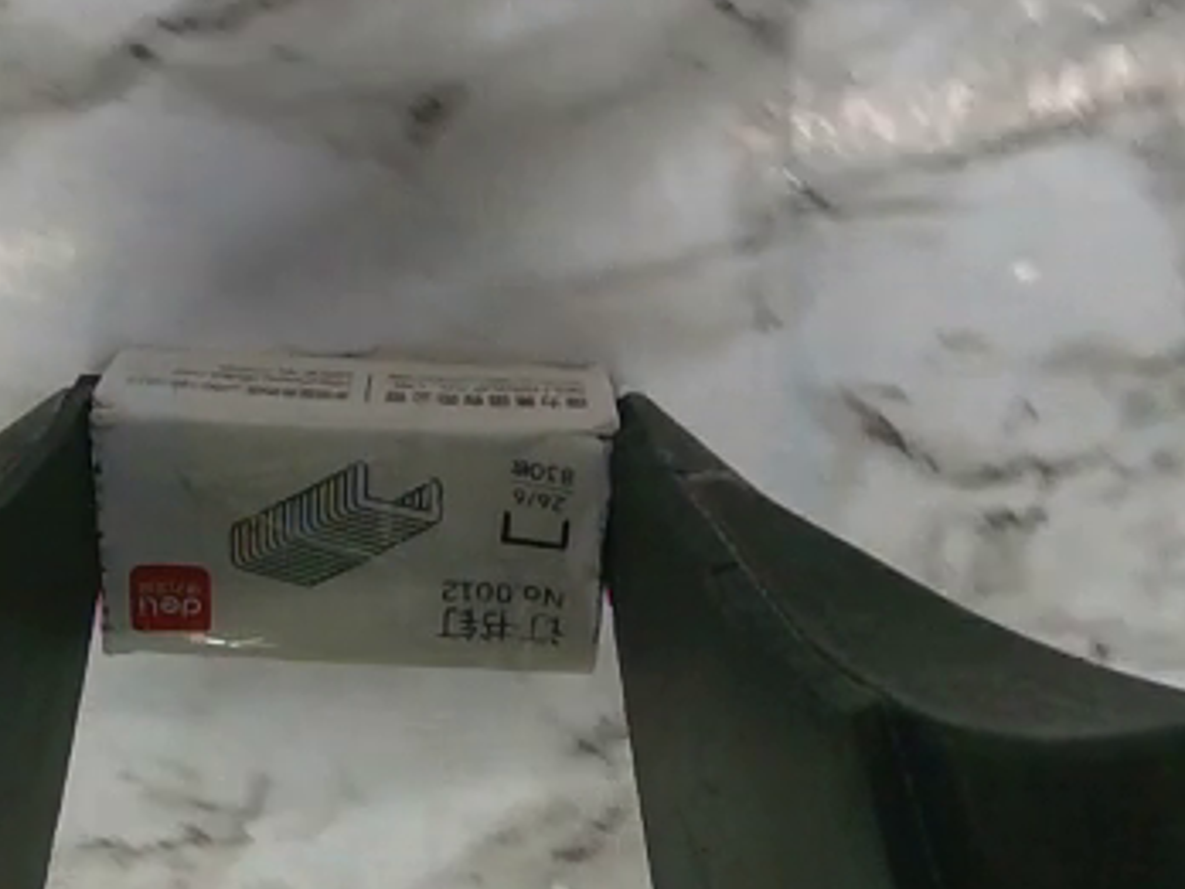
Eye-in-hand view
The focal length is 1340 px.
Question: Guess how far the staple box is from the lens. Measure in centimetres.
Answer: I'd estimate 13.7 centimetres.

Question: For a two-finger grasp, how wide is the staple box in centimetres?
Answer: Looks like 3.2 centimetres.

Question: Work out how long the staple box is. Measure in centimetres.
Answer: 5.2 centimetres or so.

